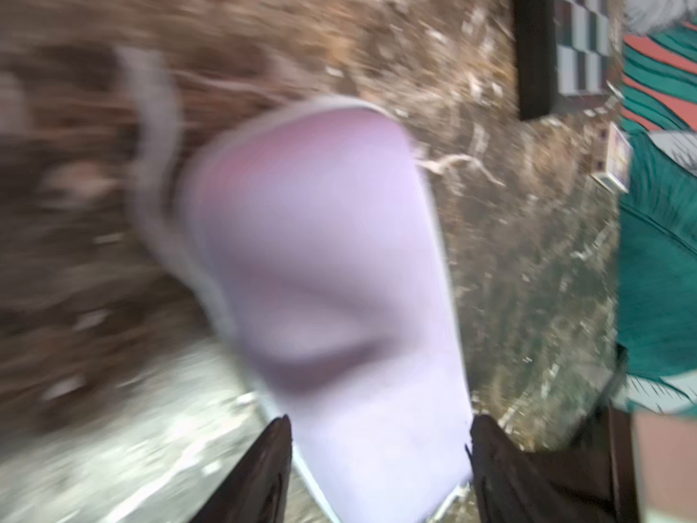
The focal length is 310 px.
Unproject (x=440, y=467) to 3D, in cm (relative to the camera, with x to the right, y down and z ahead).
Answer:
(4.8, 10.0, 16.2)

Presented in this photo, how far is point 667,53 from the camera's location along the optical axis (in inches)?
16.94

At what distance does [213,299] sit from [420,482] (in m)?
0.127

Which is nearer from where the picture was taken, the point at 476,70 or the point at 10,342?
the point at 10,342

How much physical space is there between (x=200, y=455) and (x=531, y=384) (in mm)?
308

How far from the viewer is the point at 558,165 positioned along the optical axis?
0.309m

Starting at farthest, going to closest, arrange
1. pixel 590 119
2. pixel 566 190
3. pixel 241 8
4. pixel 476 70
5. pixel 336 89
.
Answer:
pixel 590 119 > pixel 566 190 > pixel 476 70 > pixel 336 89 > pixel 241 8

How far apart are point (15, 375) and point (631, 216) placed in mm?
722

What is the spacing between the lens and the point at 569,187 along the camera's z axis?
0.332m

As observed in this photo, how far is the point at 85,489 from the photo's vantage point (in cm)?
11.2

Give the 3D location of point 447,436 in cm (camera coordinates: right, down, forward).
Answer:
(5.3, 8.7, 16.5)

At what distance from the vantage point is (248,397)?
0.141 metres

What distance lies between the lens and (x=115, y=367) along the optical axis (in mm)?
114

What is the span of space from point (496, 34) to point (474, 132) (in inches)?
3.09

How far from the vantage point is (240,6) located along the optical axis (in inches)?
4.93

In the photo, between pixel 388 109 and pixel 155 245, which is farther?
pixel 388 109

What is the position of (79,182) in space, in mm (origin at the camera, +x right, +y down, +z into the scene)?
(-82, -23, 105)

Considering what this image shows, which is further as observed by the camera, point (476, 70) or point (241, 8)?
point (476, 70)

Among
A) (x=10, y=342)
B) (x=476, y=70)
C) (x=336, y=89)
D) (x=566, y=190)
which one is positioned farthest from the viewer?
(x=566, y=190)

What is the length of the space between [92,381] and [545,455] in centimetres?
20.0

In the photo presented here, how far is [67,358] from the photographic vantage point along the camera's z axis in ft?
0.350

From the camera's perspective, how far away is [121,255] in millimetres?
112
